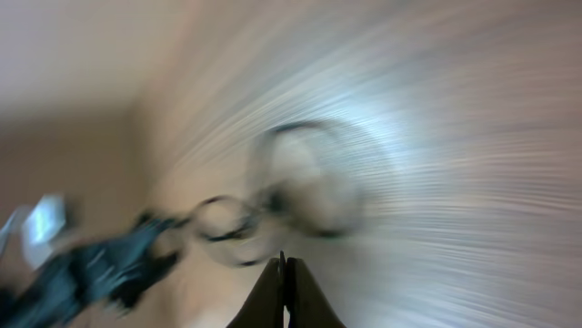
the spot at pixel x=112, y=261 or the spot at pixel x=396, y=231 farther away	The spot at pixel x=112, y=261.
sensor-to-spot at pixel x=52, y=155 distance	80.8 centimeters.
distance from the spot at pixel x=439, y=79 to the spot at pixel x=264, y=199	23.5 centimeters.
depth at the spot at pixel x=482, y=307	19.3 centimeters.
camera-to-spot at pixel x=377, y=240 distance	24.6 centimeters.
